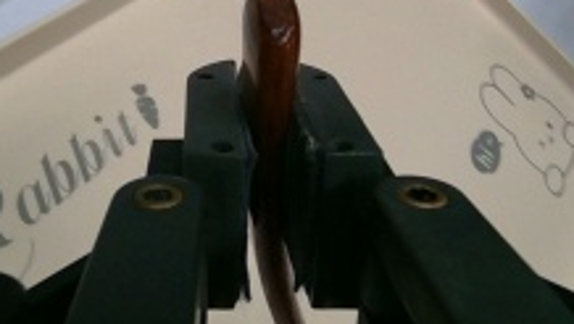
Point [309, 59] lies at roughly 11 inches from the camera.
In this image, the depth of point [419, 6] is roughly 14 inches.
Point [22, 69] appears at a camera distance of 8 inches.
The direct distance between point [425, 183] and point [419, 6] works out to 12 inches.
